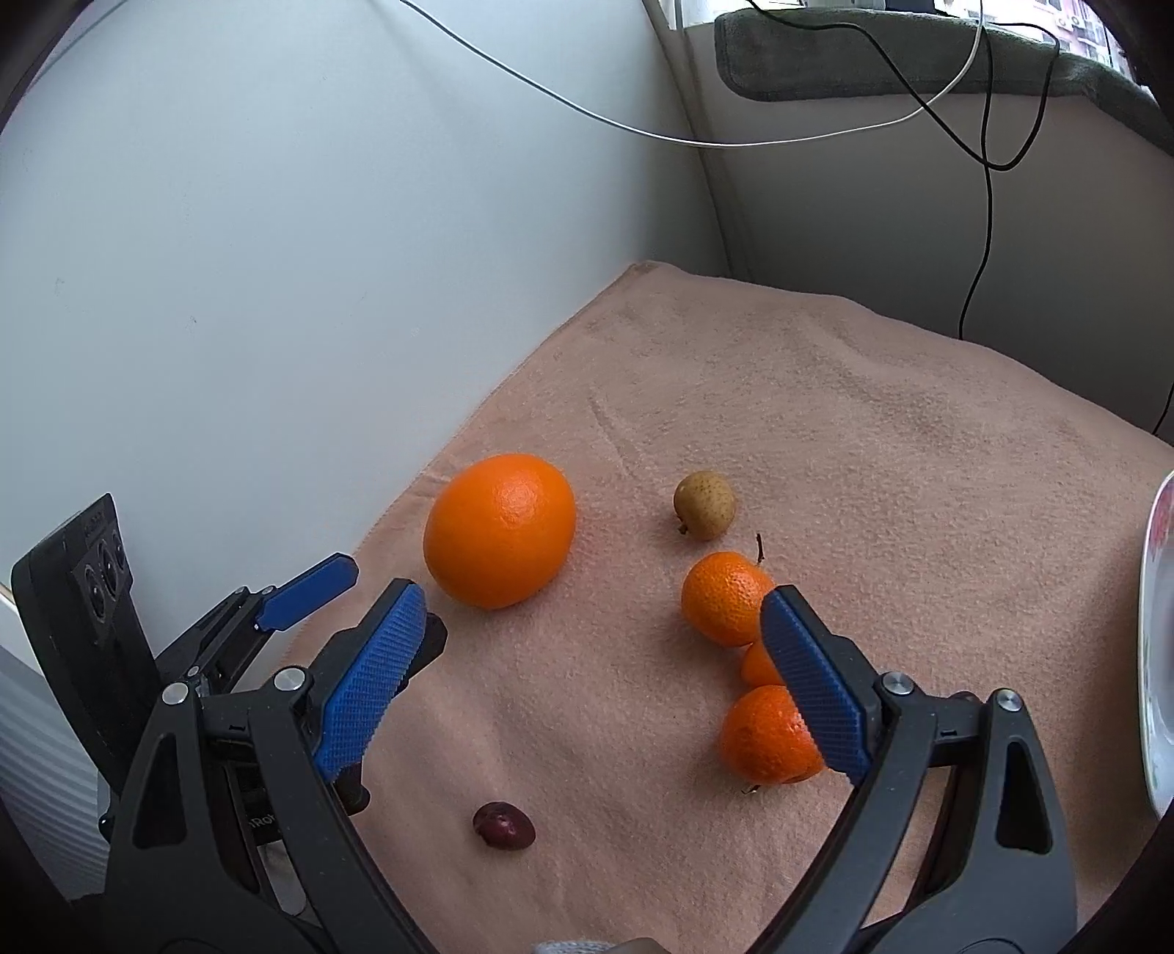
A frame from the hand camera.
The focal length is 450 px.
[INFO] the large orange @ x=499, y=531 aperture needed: 0.06 m
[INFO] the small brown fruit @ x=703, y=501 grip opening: 0.03 m
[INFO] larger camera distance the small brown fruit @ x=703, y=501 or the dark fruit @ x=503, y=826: the small brown fruit
